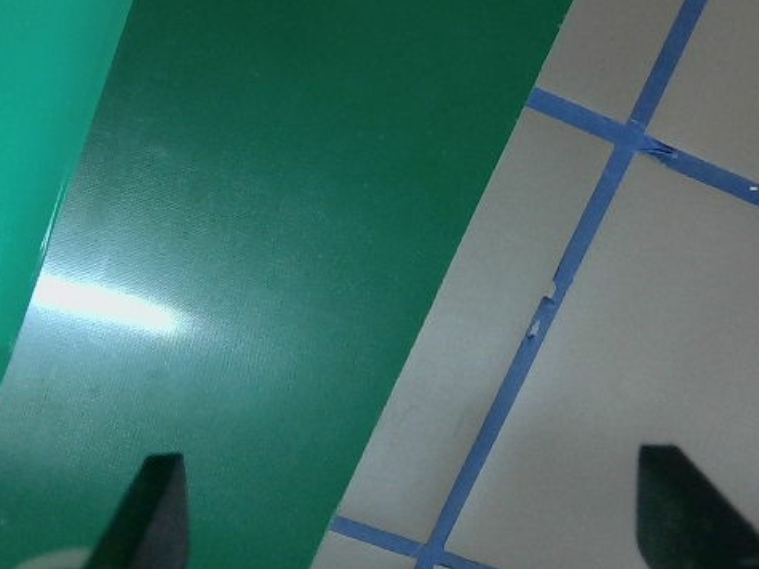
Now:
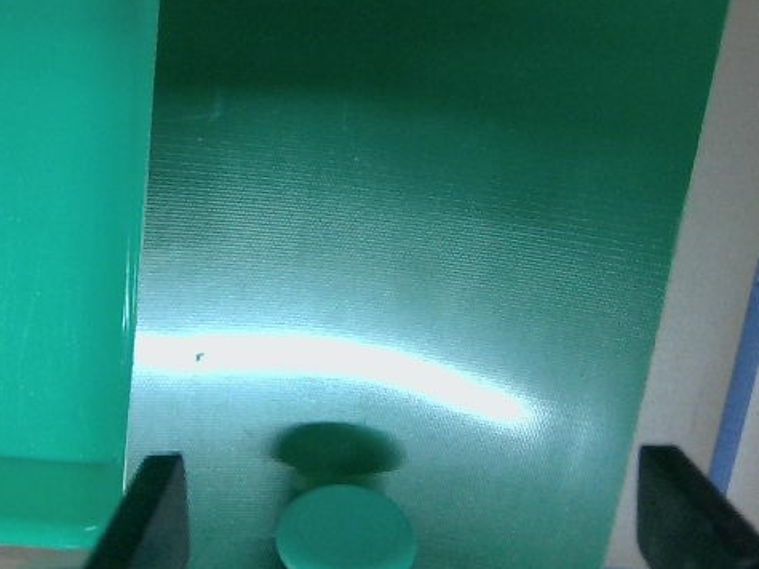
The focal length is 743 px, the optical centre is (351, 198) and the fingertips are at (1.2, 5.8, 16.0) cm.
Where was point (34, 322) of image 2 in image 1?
out of view
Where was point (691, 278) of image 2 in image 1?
[479, 321]
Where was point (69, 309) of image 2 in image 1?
[2, 222]
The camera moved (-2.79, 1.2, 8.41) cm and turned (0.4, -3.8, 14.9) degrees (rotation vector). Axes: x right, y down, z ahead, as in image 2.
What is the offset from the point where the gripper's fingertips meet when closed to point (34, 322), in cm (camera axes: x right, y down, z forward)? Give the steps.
Same point in image 1: out of view, so can't triangulate
Estimated depth ≈ 28.2 cm
Right of the camera = (x − centre x) × depth / focal length = (34 − 351) × 28.2 / 743 = -12.0 cm
Down from the camera = (y − centre y) × depth / focal length = (322 − 198) × 28.2 / 743 = 4.7 cm
From the fingertips = (right, down, depth) − fingertips = (-12.0, 4.7, 28.2) − (1.2, 5.8, 16.0) = (-13.2, -1.1, 12.2) cm
Between the fingers? no
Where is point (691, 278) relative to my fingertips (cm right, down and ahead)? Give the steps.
Same point in image 1: (479, 321)
Lens distortion: small
With the camera's turn undone = (479, 321) rotated by (-0.4, 3.8, -14.9) degrees = (559, 284)
Disparity in x = 559 − 691 = -132 px
Pixels from centre = 559 − 351 = 208 px
Depth = (focal length × move right − pixels from centre × move ahead) / disparity = (743 × (-2.79) − 208 × 8.41) / (-132) = (-2072.97 − 1749.28) / (-132) = -3822.25 / (-132) = 29.0 cm
Right of the camera = (x − centre x) × depth / focal length = (691 − 351) × 29.0 / 743 = 13.3 cm
Down from the camera = (y − centre y) × depth / focal length = (278 − 198) × 29.0 / 743 = 3.1 cm
From the fingertips = (right, down, depth) − fingertips = (13.3, 3.1, 29.0) − (1.2, 5.8, 16.0) = (12.1, -2.7, 13.0) cm
Between the fingers? no
